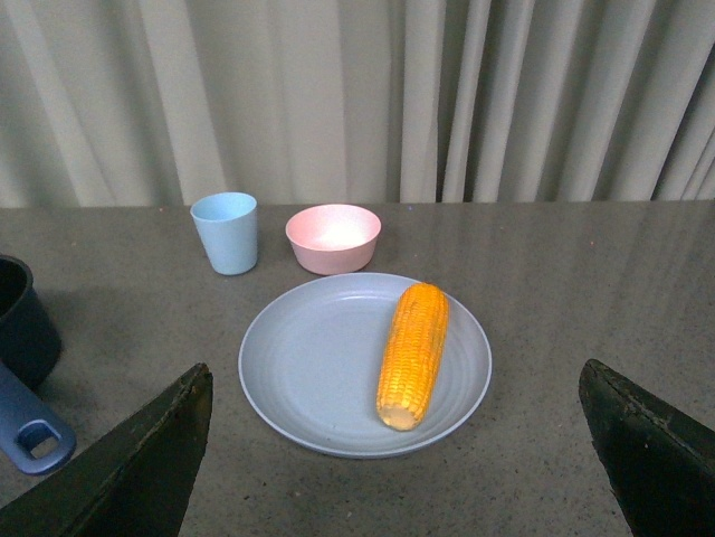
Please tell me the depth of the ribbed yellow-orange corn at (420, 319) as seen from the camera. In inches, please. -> approx. 16in
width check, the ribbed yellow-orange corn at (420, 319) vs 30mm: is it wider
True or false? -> true
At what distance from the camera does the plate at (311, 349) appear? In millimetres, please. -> approx. 433mm
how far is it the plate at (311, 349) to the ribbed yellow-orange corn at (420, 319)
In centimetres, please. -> approx. 11cm
